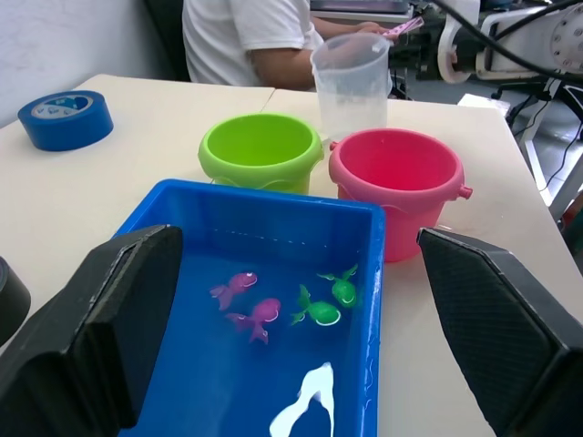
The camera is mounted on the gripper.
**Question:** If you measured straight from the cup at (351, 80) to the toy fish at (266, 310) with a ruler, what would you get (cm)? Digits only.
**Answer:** 27.8

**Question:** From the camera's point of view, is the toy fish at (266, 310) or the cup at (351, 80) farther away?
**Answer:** cup

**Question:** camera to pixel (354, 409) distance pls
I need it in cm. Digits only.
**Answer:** 17.4

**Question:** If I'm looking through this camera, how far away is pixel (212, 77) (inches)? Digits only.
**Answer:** 36.9

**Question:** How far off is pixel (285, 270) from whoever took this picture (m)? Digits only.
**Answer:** 0.322

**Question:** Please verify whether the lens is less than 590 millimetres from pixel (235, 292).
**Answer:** yes

